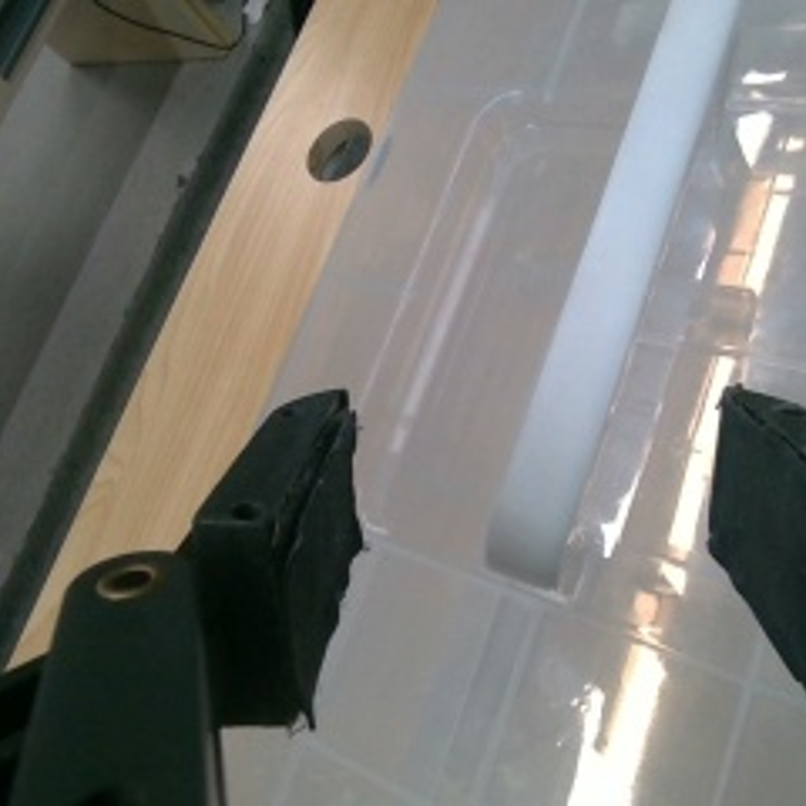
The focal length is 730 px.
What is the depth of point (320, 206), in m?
0.47
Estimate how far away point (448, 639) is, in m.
0.34
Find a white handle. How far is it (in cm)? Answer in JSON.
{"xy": [612, 287], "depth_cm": 11.8}
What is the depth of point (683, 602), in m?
0.31
